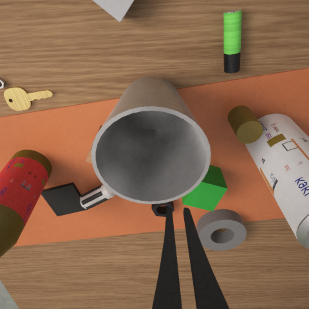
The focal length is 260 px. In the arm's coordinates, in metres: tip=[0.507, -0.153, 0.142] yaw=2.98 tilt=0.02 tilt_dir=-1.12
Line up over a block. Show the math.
Block: at (207, 190)
Going straight down, the gripper lands at: (165, 99)
Error right in the image ≈ 0.050 m
Error up in the image ≈ -0.090 m
Image right, in the arm's axes = (cos(yaw), sin(yaw)) = (cos(2.98), sin(2.98)) = (-0.987, 0.161)
Image up, in the arm's axes = (-sin(yaw), cos(yaw)) = (-0.161, -0.987)
Move = error right · image right + error up · image up = 0.050 · (-0.987, 0.161) + (-0.090) · (-0.161, -0.987) = (-0.035, 0.097) m
Goal = tip + move = (0.507, -0.153) + (-0.035, 0.097) = (0.472, -0.056) m
Distance to move = √((-0.035)² + 0.097²) = 0.103 m
Lined up to begin with (within 0.02 m)? 0.103 ≥ 0.02, so no
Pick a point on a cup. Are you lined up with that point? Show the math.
Cup: at (150, 145)
Going straight down, the gripper lands at: (165, 99)
Error right in the image ≈ -0.013 m
Error up in the image ≈ -0.038 m
Image right, in the arm's axes = (cos(yaw), sin(yaw)) = (cos(2.98), sin(2.98)) = (-0.987, 0.161)
Image up, in the arm's axes = (-sin(yaw), cos(yaw)) = (-0.161, -0.987)
Move = error right · image right + error up · image up = -0.013 · (-0.987, 0.161) + (-0.038) · (-0.161, -0.987) = (0.019, 0.035) m
Goal = tip + move = (0.507, -0.153) + (0.019, 0.035) = (0.526, -0.118) m
Distance to move = √(0.019² + 0.035²) = 0.040 m
Lined up (within 0.02 m)? 0.040 ≥ 0.02, so no
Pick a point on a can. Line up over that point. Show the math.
Can: at (306, 185)
Going straight down, the gripper lands at: (165, 99)
Error right in the image ≈ 0.097 m
Error up in the image ≈ -0.019 m
Image right, in the arm's axes = (cos(yaw), sin(yaw)) = (cos(2.98), sin(2.98)) = (-0.987, 0.161)
Image up, in the arm's axes = (-sin(yaw), cos(yaw)) = (-0.161, -0.987)
Move = error right · image right + error up · image up = 0.097 · (-0.987, 0.161) + (-0.019) · (-0.161, -0.987) = (-0.093, 0.034) m
Goal = tip + move = (0.507, -0.153) + (-0.093, 0.034) = (0.414, -0.119) m
Distance to move = √((-0.093)² + 0.034²) = 0.099 m
Lined up to begin with (within 0.02 m)? 0.099 ≥ 0.02, so no
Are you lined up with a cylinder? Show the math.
Cylinder: at (244, 124)
Going straight down, the gripper lands at: (165, 99)
Error right in the image ≈ 0.072 m
Error up in the image ≈ -0.009 m
Image right, in the arm's axes = (cos(yaw), sin(yaw)) = (cos(2.98), sin(2.98)) = (-0.987, 0.161)
Image up, in the arm's axes = (-sin(yaw), cos(yaw)) = (-0.161, -0.987)
Move = error right · image right + error up · image up = 0.072 · (-0.987, 0.161) + (-0.009) · (-0.161, -0.987) = (-0.070, 0.020) m
Goal = tip + move = (0.507, -0.153) + (-0.070, 0.020) = (0.437, -0.133) m
Distance to move = √((-0.070)² + 0.020²) = 0.073 m
Lined up (within 0.02 m)? 0.073 ≥ 0.02, so no
